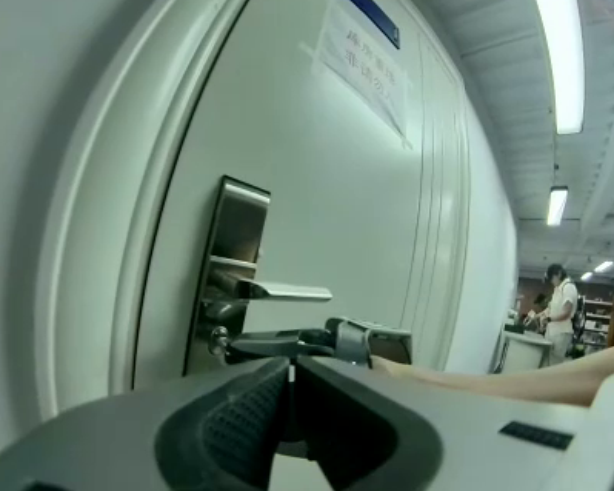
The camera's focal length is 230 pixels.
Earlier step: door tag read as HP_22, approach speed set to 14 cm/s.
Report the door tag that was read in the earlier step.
The door tag was read as HP_22.

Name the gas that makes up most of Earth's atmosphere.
Nitrogen.

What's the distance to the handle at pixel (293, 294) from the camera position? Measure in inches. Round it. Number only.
10

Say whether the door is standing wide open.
No, it's closed.

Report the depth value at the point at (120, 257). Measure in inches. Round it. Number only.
8

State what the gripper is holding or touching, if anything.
Keys or a key holder, it seems, at the lock.

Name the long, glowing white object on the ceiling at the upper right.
A ceiling light.

